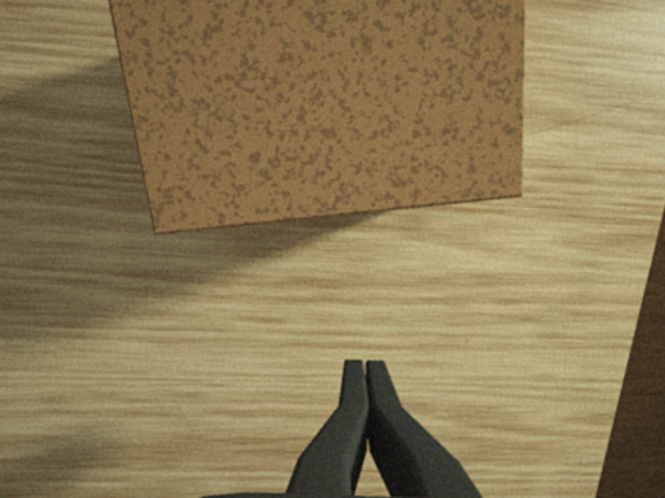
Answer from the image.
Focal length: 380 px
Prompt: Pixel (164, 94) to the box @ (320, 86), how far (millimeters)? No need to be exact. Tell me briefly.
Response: Roughly 35 mm in a straight line.

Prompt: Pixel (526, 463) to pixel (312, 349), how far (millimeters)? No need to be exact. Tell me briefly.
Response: Roughly 128 mm in a straight line.

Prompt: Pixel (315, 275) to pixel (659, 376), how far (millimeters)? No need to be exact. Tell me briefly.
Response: Roughly 1630 mm in a straight line.

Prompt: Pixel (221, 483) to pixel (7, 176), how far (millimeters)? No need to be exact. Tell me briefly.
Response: Roughly 160 mm in a straight line.

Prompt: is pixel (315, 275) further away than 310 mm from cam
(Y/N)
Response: N

